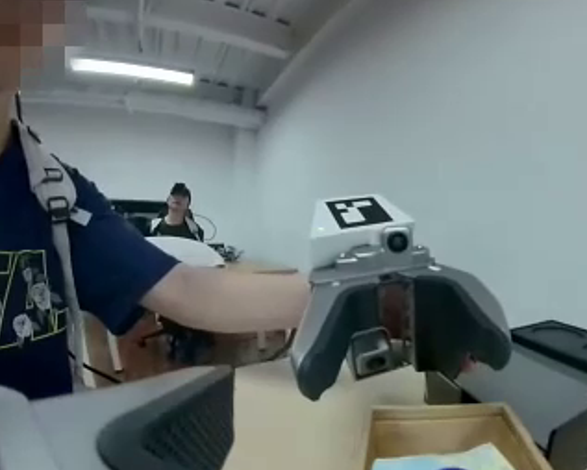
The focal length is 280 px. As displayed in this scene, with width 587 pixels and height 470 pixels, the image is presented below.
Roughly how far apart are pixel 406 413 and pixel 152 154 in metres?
4.151

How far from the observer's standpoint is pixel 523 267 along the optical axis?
2.246ft

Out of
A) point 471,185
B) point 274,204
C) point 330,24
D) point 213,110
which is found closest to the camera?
point 471,185

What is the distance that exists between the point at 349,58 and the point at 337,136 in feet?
1.762

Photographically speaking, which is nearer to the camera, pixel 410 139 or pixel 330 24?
pixel 410 139

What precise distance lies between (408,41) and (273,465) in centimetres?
163.8

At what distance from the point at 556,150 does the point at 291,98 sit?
2.416 m

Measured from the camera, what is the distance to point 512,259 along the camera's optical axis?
724mm

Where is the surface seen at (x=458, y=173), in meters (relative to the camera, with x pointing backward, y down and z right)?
(-0.934, -0.253, 0.614)

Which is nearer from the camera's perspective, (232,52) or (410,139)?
(410,139)

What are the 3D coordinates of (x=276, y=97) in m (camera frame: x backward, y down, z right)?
(-3.048, -1.497, -0.246)

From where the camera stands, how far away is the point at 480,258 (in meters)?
0.842

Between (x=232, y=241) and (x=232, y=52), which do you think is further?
(x=232, y=241)

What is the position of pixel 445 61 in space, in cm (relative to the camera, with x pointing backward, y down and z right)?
(-97.6, -76.9, 58.8)

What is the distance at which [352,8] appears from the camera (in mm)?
1644

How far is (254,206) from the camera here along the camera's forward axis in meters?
3.613

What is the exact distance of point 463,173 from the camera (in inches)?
35.80

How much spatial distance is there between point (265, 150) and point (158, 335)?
7.198ft

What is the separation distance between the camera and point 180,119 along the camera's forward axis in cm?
375.6

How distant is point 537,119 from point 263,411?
1034 millimetres

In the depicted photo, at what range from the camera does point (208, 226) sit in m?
3.957

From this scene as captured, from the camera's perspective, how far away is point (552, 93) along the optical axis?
567 mm

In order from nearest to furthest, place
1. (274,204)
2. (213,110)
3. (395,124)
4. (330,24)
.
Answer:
(395,124) → (330,24) → (274,204) → (213,110)
